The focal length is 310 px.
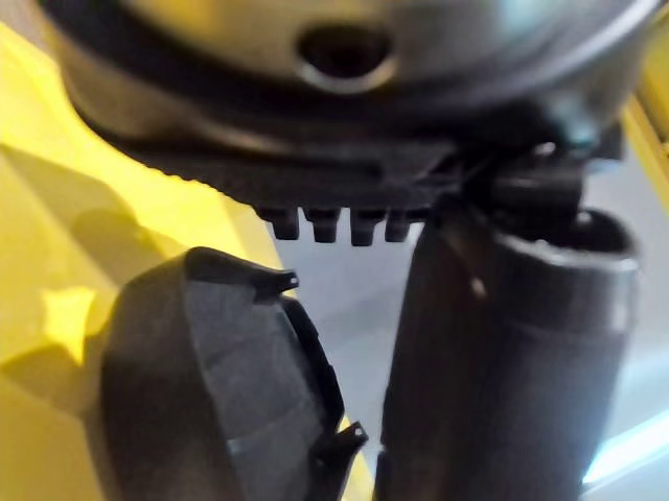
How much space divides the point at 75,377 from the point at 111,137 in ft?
0.279

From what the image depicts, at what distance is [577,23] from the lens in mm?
35

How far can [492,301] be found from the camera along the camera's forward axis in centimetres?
4.5

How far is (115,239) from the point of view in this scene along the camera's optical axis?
0.457 feet

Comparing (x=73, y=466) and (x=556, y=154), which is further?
(x=73, y=466)

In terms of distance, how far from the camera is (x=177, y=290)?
11.0 centimetres

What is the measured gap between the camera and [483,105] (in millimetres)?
42

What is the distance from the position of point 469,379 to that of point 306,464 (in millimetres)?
133

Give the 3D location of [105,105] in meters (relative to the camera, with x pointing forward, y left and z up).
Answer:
(0.046, 0.036, 0.024)

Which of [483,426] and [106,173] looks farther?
[106,173]

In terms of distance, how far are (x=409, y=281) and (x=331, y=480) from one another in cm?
13.6

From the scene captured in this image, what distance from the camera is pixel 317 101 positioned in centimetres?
4.2

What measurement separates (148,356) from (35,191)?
0.074 metres

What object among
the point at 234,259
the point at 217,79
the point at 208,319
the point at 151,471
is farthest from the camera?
the point at 234,259

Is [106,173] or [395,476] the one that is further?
[106,173]

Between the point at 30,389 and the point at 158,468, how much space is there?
0.134ft

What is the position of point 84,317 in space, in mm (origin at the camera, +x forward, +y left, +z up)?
(108, 92, -17)

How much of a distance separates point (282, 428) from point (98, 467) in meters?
0.077

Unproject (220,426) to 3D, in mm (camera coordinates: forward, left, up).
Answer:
(92, 38, -47)

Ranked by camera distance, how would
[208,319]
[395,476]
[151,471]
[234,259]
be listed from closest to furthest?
[395,476] → [151,471] → [208,319] → [234,259]

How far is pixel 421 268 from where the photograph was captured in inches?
2.58

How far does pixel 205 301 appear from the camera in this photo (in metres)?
0.137

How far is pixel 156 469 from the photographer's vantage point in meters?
0.092
